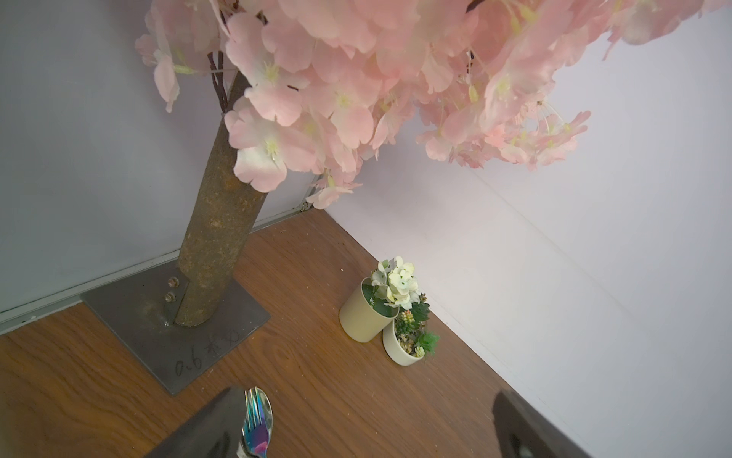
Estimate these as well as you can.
Q1. find the forward offset of the rainbow fork at (257, 423) from the fingertips along the gripper's axis
Options: 4 in | 3 in | 10 in | 6 in
A1. 4 in

Q2. alignment move for the rainbow fork at (257, 423)?
Options: 5 in to the right, then 8 in down | 5 in to the left, then 8 in down | 5 in to the right, then 8 in up | 5 in to the left, then 8 in up
A2. 5 in to the left, then 8 in down

Q3. Operator question: is the steel base plate at (158, 317) to the gripper's left in this view?
Options: Yes | No
A3. Yes

Q4. How far to go forward till I'm level with the steel base plate at (158, 317)?
Options: 4 in | 7 in | 18 in | 11 in
A4. 7 in

